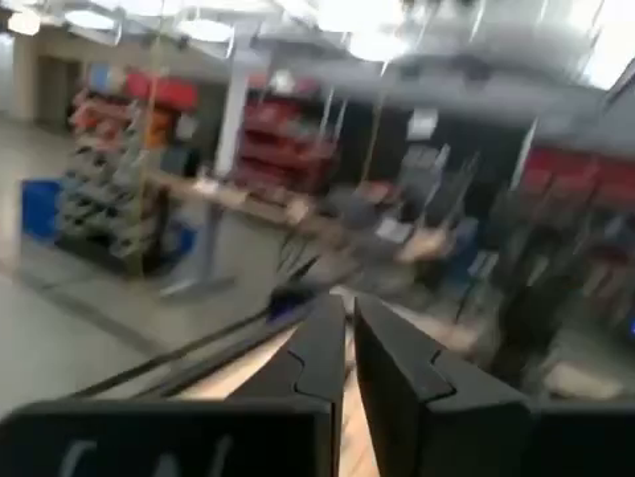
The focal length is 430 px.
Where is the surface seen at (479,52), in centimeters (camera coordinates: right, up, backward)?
(139.9, 160.4, -370.8)

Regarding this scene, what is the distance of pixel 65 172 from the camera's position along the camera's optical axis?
3.291 metres

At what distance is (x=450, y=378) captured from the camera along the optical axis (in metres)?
0.064

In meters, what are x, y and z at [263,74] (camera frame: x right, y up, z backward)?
(-0.571, 1.742, -4.571)

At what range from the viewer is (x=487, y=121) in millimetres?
3741

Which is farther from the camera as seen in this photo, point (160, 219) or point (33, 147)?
point (33, 147)

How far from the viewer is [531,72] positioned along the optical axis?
3.545 metres

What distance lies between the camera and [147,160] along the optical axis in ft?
9.280

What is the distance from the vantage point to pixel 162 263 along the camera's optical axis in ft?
11.199

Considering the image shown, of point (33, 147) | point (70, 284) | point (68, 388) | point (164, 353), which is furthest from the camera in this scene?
point (33, 147)

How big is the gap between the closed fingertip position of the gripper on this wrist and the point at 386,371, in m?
0.033

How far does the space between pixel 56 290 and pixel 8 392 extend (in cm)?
110.7

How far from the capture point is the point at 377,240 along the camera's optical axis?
2.178 m

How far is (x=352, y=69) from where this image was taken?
4.232m

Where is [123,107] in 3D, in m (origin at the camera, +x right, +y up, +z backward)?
(-1.333, 0.896, -2.923)

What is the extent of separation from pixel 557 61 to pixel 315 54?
2.189 metres

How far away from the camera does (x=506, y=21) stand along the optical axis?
3.573 meters

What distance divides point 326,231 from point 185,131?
4.485 ft

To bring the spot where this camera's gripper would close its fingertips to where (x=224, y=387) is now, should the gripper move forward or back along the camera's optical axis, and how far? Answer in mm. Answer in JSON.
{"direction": "forward", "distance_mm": 448}

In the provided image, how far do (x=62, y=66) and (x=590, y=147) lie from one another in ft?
16.887

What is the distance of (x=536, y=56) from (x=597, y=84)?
0.512 metres

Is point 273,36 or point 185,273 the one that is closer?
point 185,273

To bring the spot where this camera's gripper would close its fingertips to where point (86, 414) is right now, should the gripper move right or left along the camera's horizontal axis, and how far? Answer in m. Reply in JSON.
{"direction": "left", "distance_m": 0.028}

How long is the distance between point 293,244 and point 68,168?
2035 millimetres

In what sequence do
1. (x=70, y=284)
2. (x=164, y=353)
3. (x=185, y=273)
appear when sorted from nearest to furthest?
(x=164, y=353)
(x=70, y=284)
(x=185, y=273)

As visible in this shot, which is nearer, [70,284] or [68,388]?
[68,388]

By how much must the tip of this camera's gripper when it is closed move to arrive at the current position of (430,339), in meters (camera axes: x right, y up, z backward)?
(0.012, 0.001, 0.030)
